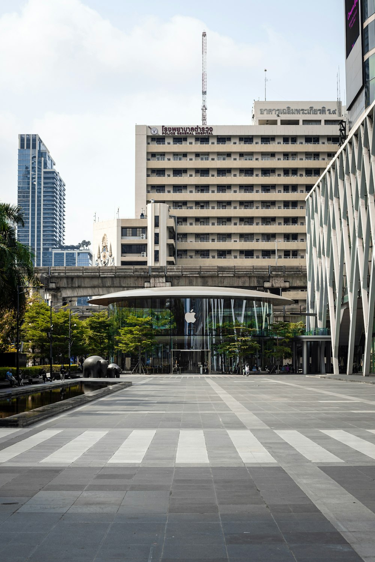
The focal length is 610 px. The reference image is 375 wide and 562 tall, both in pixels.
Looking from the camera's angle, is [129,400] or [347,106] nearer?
[129,400]

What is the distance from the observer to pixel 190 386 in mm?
39719

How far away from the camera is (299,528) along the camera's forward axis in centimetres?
695

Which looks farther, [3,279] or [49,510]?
[3,279]

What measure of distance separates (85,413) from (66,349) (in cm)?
5204

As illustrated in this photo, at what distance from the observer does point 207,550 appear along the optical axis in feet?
20.4

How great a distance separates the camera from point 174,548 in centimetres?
628

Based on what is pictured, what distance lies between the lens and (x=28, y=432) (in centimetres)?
1517

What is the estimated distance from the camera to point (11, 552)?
20.2 feet

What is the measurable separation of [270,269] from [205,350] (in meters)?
14.6

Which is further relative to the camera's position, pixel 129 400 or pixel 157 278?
pixel 157 278

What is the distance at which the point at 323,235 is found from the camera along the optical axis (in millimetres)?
66125

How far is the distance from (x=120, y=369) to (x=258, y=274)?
77.2 feet

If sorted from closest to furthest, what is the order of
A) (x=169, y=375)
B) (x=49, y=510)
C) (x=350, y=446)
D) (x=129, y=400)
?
(x=49, y=510)
(x=350, y=446)
(x=129, y=400)
(x=169, y=375)

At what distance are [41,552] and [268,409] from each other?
1639 centimetres

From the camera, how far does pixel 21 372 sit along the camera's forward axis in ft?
152

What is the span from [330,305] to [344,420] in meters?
44.6

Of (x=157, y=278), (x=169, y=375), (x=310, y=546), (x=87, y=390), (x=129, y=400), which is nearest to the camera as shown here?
(x=310, y=546)

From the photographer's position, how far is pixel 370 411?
21.0 meters

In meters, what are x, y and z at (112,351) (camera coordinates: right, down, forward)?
(-8.38, 7.91, 67.81)

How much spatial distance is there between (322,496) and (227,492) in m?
1.34

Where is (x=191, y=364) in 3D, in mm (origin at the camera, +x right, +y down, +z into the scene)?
(470, 9093, 66000)

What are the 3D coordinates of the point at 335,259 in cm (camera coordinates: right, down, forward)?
(1449, -207, 5931)
